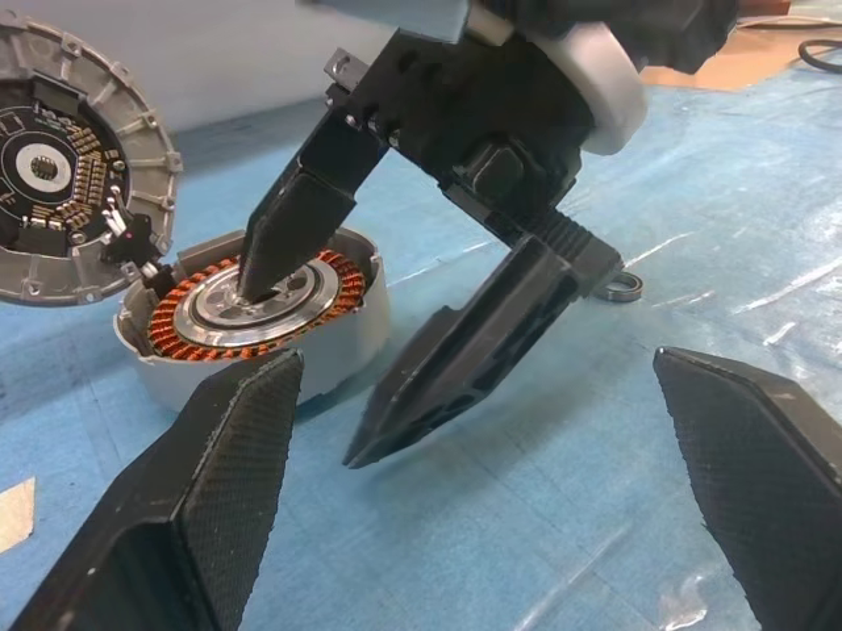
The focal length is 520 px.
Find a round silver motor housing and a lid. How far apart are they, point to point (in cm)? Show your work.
Round silver motor housing: pixel (337, 349), depth ≈ 17.4 cm
Lid: pixel (88, 161), depth ≈ 18.4 cm
Offset across the image ≈ 11.4 cm
Depth offset = 18.4 - 17.4 = 1.0 cm
Straight-line distance = sqrt(offset across the image^2 + depth offset^2) = sqrt(11.4^2 + 1.0^2) = 11.4 cm
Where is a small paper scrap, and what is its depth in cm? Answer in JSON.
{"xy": [19, 498], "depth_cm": 15.7}
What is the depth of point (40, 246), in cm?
17.3
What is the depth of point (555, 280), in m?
0.124
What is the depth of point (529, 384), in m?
0.177
